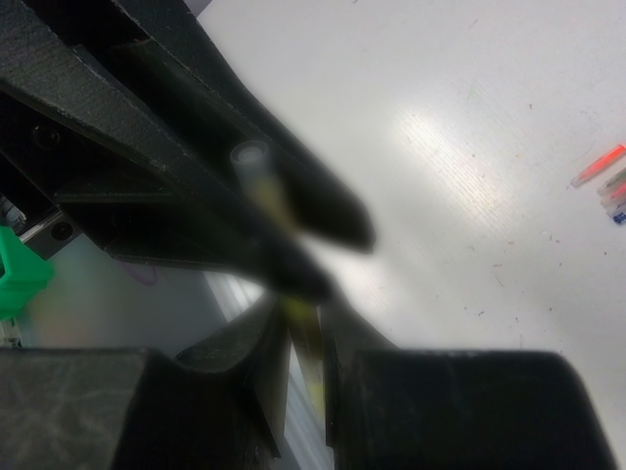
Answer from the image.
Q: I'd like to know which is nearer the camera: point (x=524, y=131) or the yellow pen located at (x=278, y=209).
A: The yellow pen located at (x=278, y=209).
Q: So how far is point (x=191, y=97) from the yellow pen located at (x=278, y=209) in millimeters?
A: 32 millimeters.
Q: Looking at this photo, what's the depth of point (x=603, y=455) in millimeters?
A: 30 millimeters.
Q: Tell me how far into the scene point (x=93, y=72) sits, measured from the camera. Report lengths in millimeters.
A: 79 millimeters.
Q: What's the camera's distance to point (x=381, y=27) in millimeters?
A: 497 millimeters.
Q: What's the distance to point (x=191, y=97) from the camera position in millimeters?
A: 88 millimeters.
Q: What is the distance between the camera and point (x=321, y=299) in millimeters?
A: 103 millimeters.
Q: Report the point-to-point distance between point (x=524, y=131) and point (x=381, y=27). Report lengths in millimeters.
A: 229 millimeters.
